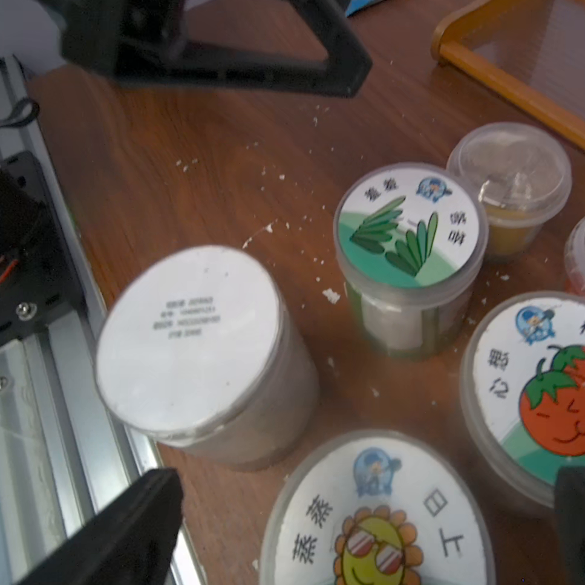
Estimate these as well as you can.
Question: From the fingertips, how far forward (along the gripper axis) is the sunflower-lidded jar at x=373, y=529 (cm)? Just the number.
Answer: 2.9

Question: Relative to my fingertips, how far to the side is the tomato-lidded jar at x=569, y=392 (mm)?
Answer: right by 90

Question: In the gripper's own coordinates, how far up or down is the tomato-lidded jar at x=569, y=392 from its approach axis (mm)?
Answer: down by 34

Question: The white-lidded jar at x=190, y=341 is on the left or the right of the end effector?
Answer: left

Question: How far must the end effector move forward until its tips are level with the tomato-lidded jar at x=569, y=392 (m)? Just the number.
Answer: 0.067

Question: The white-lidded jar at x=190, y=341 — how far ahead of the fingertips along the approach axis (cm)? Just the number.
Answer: 7.7

